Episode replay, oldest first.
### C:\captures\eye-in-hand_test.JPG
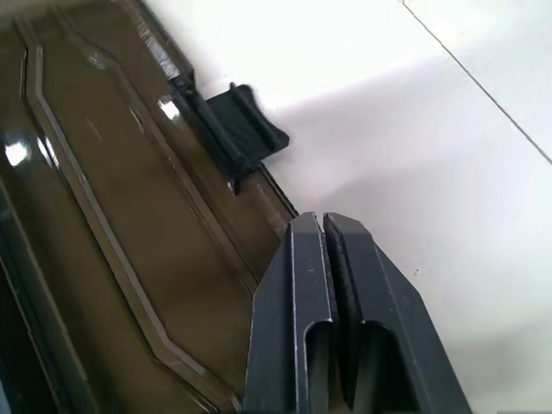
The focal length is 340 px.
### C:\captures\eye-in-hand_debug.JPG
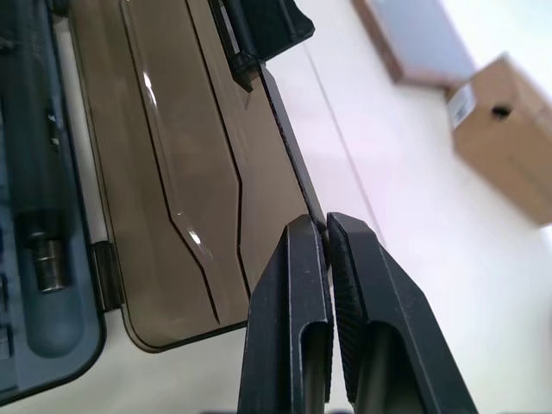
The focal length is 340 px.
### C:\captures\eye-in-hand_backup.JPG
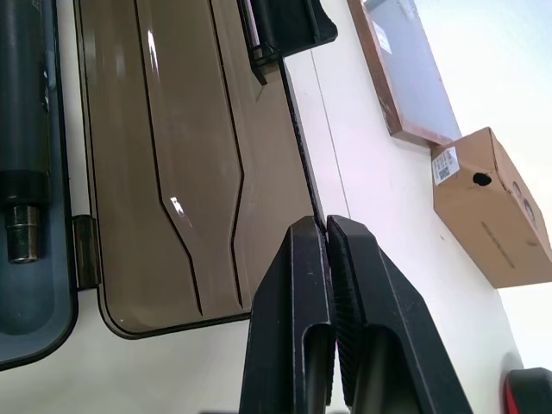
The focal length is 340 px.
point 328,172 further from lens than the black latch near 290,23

Yes

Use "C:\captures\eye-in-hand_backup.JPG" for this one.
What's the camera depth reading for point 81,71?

About 14.3 cm

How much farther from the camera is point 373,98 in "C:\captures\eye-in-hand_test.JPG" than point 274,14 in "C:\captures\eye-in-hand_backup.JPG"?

2.7 cm

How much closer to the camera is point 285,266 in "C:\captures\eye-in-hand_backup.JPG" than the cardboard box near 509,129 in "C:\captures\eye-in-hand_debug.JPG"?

29.4 cm

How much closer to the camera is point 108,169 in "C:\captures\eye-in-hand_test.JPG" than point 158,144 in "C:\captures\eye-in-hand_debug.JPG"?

3.3 cm

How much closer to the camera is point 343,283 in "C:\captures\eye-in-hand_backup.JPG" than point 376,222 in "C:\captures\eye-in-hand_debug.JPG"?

19.4 cm

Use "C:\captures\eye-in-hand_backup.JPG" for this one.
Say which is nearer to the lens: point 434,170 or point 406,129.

Point 406,129

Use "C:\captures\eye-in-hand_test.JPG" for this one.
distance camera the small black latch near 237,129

About 11.9 cm

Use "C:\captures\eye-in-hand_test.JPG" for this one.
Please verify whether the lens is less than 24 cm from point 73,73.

Yes

